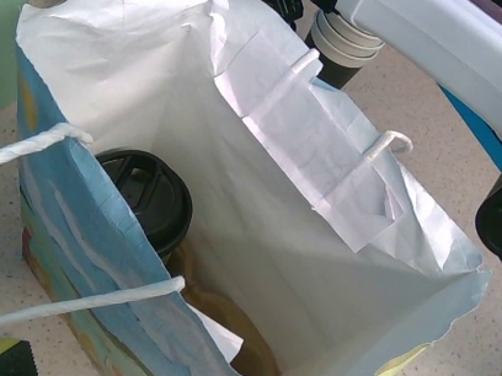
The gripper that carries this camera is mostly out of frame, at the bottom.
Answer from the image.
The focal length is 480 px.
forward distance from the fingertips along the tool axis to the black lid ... 8.6 inches
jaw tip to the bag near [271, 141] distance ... 7.5 inches
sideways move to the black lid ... 3.3 inches to the left
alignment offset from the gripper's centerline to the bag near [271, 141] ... 0.1 inches to the right, 1.1 inches down
